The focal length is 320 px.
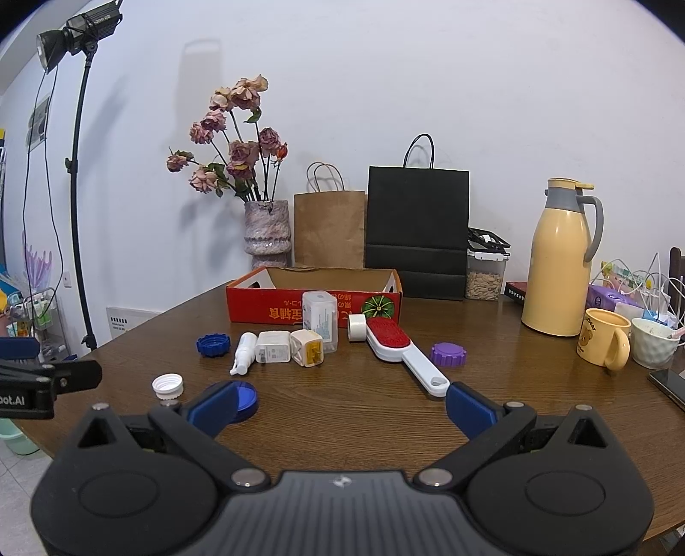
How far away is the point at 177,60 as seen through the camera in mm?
798

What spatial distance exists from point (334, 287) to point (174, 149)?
30.95 inches

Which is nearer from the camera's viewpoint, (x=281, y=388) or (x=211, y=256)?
(x=281, y=388)

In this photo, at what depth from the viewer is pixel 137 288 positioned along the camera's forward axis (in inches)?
43.89

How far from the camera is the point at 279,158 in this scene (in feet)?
2.12

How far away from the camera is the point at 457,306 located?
0.71 meters

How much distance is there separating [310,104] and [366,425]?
34.51 inches

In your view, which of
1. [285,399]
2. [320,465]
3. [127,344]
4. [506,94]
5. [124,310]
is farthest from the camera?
[124,310]

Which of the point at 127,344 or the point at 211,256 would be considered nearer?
the point at 127,344

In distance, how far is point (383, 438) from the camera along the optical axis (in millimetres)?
296

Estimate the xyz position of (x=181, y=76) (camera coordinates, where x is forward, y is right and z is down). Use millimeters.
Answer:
(818, -596, -855)

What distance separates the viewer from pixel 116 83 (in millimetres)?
853

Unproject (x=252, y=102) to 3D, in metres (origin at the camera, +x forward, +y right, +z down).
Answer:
(0.558, -0.196, -0.444)

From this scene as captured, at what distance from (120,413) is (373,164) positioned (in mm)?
823

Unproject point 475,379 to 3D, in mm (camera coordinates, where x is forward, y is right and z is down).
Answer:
(400, 179, 96)

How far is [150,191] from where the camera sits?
0.98 m

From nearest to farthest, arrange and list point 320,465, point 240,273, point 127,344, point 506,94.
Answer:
point 320,465 → point 127,344 → point 506,94 → point 240,273

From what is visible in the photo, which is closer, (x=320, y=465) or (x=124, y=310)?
(x=320, y=465)

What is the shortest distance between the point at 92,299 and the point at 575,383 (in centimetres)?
178.4

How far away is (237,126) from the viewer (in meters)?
0.84

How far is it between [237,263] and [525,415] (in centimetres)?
101.4

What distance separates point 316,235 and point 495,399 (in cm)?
64.4

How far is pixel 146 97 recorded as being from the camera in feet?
2.83
